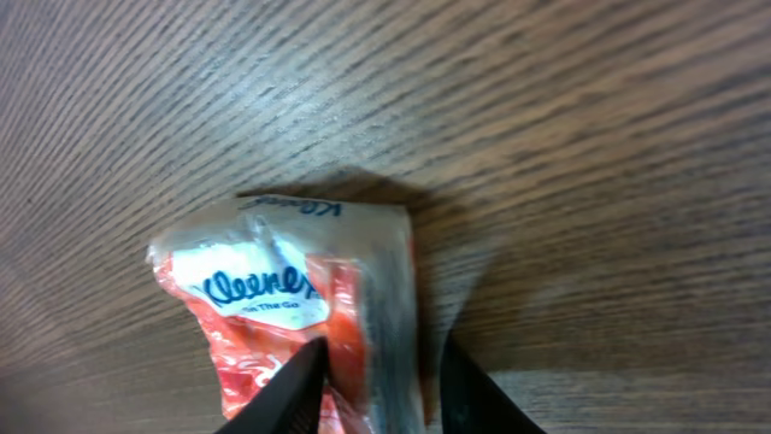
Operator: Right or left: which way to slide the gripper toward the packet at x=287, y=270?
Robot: Left
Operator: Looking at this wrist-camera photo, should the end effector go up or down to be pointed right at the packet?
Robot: Up
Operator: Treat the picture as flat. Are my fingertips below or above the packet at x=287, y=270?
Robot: Below
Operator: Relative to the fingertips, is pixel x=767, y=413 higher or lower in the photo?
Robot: Lower
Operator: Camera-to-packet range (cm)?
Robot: 8.0 cm
